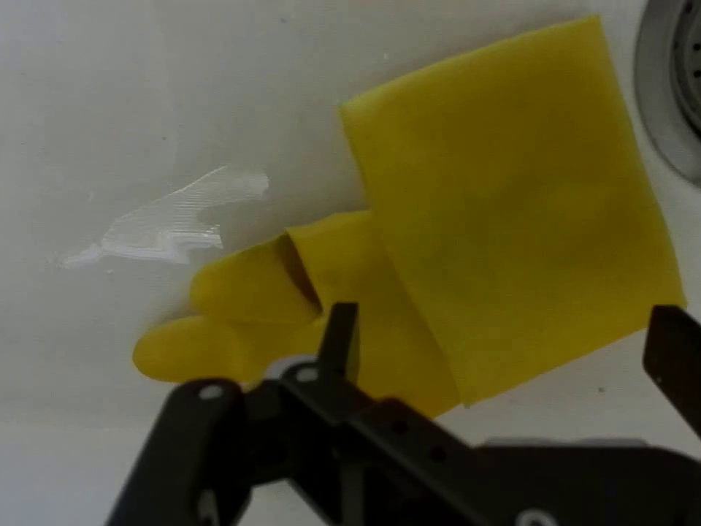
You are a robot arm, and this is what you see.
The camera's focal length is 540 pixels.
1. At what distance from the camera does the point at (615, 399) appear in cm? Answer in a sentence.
From the lens, the point at (615, 399) is about 22.5 cm away.
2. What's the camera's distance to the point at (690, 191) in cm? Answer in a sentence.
The camera sees the point at (690, 191) at a depth of 19.4 cm.
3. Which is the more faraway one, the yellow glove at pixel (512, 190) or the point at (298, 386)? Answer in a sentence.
Comparing how far the yellow glove at pixel (512, 190) and the point at (298, 386) are from the camera, the farther is the yellow glove at pixel (512, 190).
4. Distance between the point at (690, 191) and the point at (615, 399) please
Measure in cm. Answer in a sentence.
A straight line from the point at (690, 191) to the point at (615, 399) would be 9.3 cm long.
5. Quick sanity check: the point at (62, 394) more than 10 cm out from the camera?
yes
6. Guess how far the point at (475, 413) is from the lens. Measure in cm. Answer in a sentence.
Measured from the camera, the point at (475, 413) is 23.7 cm away.
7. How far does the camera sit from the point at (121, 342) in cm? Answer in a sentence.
The point at (121, 342) has a depth from the camera of 24.6 cm.
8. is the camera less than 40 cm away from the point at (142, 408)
yes
